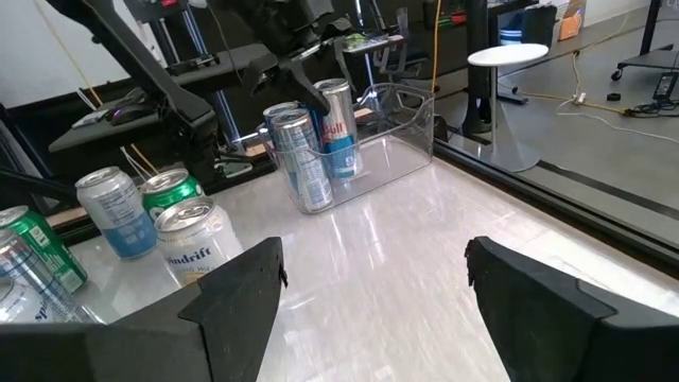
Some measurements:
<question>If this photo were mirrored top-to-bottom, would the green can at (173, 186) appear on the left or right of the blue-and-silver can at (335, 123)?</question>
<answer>Left.</answer>
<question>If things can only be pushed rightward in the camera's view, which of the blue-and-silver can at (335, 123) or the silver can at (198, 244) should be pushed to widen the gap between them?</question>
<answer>The blue-and-silver can.</answer>
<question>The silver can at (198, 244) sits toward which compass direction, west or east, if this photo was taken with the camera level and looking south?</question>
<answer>East.</answer>
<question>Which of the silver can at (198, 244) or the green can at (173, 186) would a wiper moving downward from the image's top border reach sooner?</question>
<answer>The green can.</answer>
